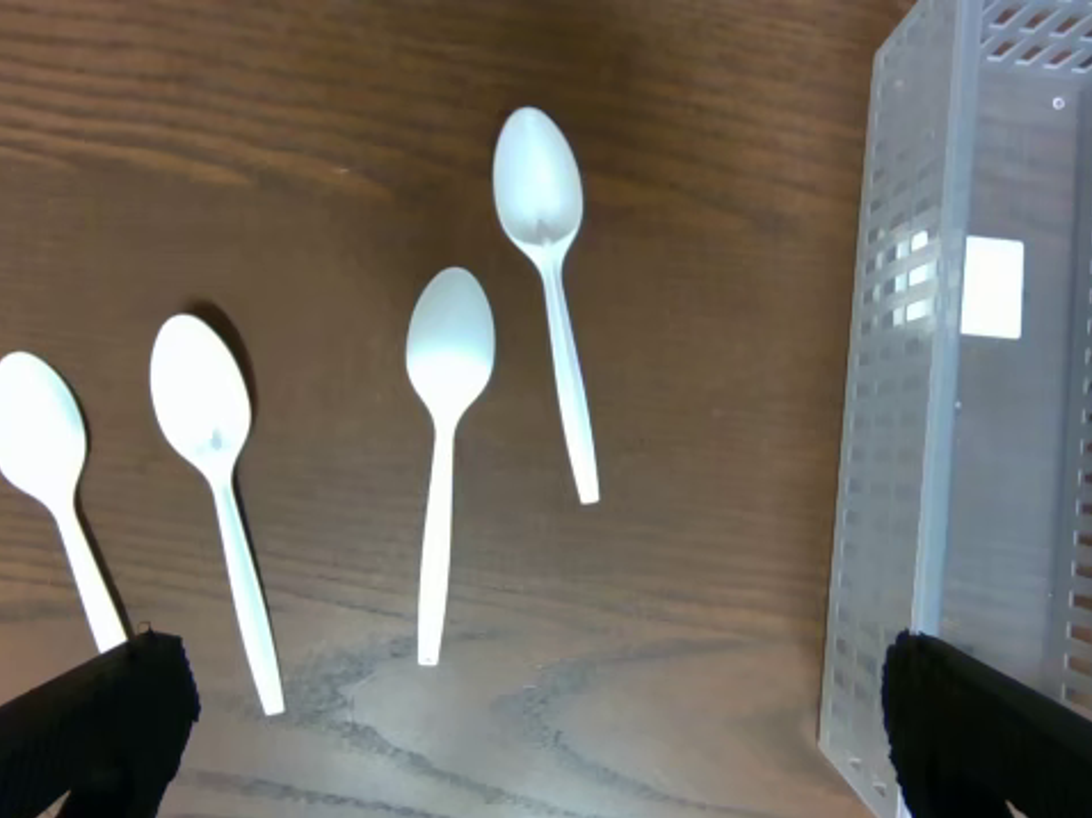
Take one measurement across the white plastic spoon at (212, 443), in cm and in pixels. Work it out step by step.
Actual size ≈ 15.7 cm
Edge pixels: (176, 315), (280, 678)
Size in pixels = √((280 − 176)² + (678 − 315)²) = 378 px
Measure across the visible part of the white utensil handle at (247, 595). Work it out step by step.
Actual size ≈ 9.9 cm
Edge pixels: (225, 483), (272, 714)
Size in pixels = √((272 − 225)² + (714 − 483)²) = 236 px
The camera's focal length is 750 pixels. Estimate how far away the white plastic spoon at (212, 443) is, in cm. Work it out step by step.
Depth = focal length × actual size / size in pixels = 750 × 15.7 / 378 = 31.2 cm
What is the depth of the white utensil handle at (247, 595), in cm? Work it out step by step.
Depth = focal length × actual size / size in pixels = 750 × 9.9 / 236 = 31.5 cm
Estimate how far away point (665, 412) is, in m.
0.326
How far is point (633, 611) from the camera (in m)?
0.321
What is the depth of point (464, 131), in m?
0.325
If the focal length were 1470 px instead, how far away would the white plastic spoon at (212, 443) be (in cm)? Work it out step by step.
Depth = focal length × actual size / size in pixels = 1470 × 15.7 / 378 = 61.1 cm
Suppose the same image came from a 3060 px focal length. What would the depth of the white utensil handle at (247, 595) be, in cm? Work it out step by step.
Depth = focal length × actual size / size in pixels = 3060 × 9.9 / 236 = 128.4 cm
